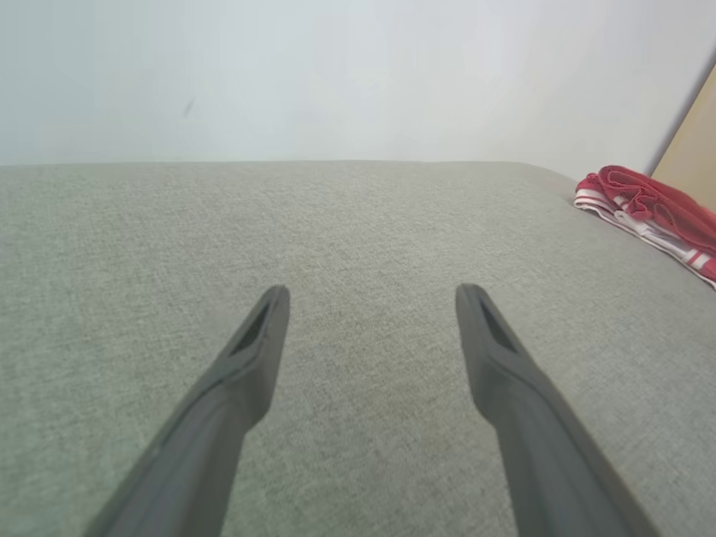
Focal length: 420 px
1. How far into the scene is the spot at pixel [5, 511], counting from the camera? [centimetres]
8.4 cm
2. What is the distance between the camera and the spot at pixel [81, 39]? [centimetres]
36.1 cm
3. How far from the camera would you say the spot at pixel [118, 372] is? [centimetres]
11.9 cm
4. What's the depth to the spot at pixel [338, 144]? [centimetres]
56.9 cm
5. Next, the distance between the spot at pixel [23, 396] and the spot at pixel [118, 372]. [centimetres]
2.3 cm
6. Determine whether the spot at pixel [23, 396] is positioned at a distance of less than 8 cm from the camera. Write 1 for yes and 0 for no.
0
